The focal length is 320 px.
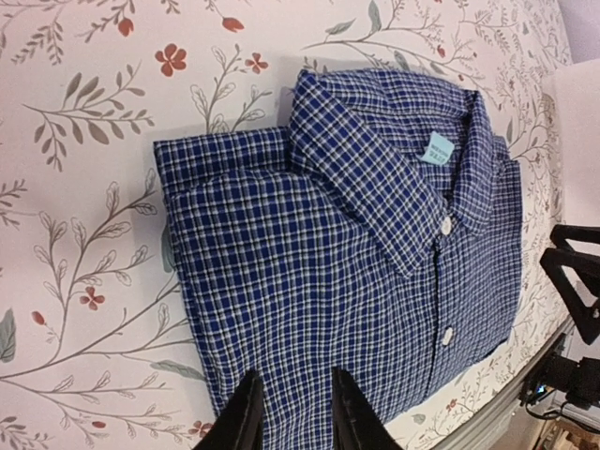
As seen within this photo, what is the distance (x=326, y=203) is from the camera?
0.15 metres

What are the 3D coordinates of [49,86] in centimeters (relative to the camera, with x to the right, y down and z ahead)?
(-11.8, -6.4, 11.1)

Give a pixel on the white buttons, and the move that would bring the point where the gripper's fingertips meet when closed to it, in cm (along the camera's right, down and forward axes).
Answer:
(446, 225), offset (9.5, -4.9, 9.5)

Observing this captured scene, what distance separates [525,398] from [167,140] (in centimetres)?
63.6

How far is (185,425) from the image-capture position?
0.16 m

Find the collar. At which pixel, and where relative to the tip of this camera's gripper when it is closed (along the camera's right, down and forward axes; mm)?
(375, 160), offset (39, -82, 60)

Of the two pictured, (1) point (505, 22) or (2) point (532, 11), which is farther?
(2) point (532, 11)

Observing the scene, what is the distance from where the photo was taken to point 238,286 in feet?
0.45

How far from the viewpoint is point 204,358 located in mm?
147

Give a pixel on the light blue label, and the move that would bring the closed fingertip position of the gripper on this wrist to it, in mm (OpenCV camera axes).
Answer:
(439, 147), offset (83, -95, 78)

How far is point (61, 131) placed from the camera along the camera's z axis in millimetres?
118

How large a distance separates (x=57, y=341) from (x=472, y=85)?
0.36 metres

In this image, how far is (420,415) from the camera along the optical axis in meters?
0.26

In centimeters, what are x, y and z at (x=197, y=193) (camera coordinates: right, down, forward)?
(-4.1, -1.1, 12.7)

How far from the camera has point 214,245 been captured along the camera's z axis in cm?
13.2

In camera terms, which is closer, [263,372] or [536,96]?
[263,372]

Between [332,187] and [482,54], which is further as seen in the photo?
[482,54]

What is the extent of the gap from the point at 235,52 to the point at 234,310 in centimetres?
13.0

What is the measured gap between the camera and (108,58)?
0.12 m

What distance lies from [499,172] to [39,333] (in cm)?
33.4
